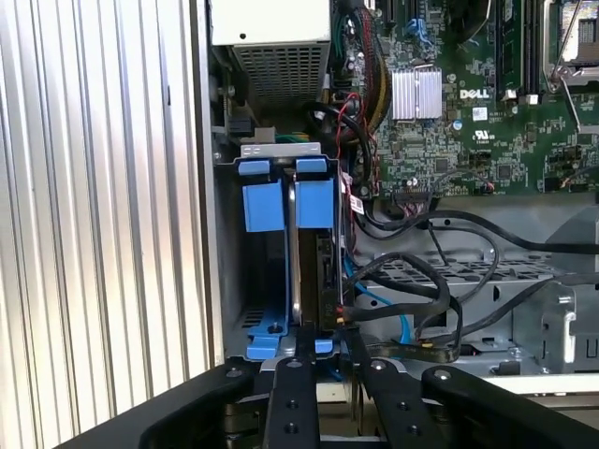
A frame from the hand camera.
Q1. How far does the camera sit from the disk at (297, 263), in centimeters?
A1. roughly 22.0 centimeters

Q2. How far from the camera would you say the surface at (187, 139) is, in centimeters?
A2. roughly 35.6 centimeters

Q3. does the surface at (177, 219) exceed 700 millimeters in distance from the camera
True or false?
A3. false

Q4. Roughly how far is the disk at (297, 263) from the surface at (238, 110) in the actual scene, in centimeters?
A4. roughly 10.1 centimeters

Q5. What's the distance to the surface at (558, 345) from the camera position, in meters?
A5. roughly 0.217 meters

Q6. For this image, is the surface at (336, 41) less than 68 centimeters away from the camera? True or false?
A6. true

